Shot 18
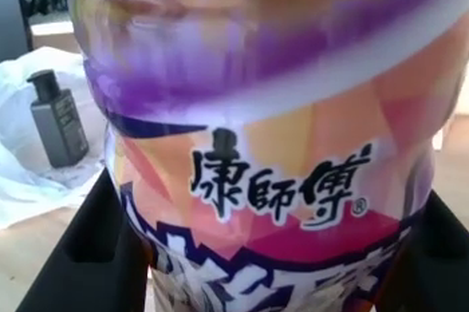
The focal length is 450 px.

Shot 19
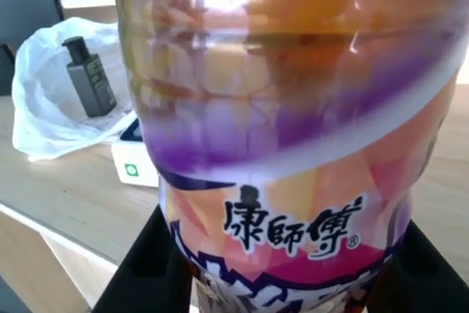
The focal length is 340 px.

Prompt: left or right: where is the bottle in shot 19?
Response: left

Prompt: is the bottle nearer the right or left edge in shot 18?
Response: left

